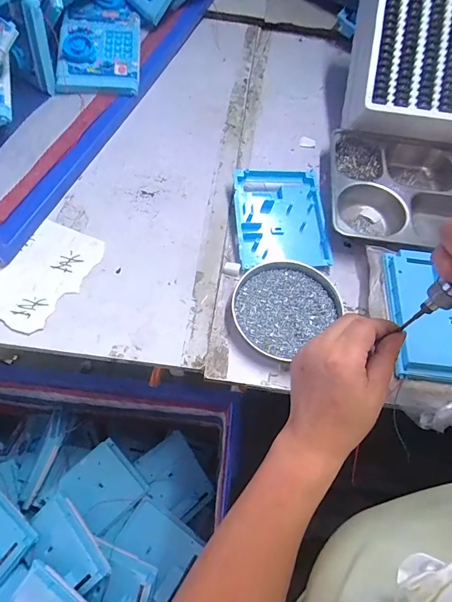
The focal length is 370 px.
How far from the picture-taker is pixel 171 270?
494mm

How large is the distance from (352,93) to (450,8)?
345mm

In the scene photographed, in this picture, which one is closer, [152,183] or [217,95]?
[152,183]

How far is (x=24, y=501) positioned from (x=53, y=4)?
892mm

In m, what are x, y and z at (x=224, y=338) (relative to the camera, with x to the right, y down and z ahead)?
(-0.002, 0.047, 0.455)

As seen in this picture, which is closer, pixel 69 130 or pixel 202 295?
pixel 202 295

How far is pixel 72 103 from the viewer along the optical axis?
60.7cm

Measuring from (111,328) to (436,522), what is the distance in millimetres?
368

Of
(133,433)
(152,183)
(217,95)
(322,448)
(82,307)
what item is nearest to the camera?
(322,448)

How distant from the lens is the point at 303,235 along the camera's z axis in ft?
1.731

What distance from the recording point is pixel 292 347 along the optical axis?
446 millimetres

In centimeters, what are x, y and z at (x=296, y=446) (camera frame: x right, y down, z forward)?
(5.6, 11.6, 29.5)

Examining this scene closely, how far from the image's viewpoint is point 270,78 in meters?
0.714

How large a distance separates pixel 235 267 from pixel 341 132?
0.294 m

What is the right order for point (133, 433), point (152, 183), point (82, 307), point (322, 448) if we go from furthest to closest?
point (133, 433), point (152, 183), point (82, 307), point (322, 448)

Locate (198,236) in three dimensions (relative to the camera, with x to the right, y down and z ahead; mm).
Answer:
(-38, -91, 524)

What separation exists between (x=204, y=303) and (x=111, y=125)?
36.1cm

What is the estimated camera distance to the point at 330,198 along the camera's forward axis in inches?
21.71

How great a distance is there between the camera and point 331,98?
645 mm

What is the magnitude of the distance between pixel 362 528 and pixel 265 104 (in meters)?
0.664

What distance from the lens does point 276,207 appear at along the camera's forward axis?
546 mm

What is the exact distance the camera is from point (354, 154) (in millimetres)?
588
